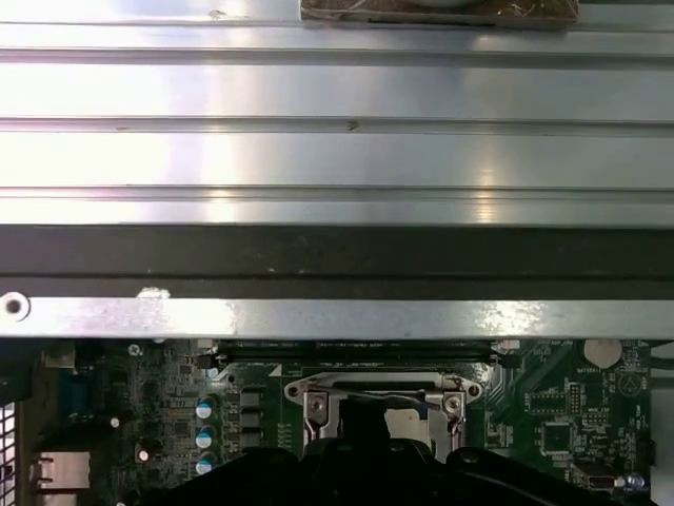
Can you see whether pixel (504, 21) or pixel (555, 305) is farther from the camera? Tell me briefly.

Comparing pixel (504, 21) with pixel (555, 305), the object at greater depth is pixel (504, 21).

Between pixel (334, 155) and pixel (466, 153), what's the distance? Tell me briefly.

The actual distance between pixel (334, 155) and pixel (466, 153) is close to 0.078 m.

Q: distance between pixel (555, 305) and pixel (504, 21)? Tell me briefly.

The straight-line distance between pixel (555, 305) and pixel (504, 21) is 0.225 m.

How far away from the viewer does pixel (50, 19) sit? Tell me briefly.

The distance between the lens and pixel (50, 19) is 0.232 m.

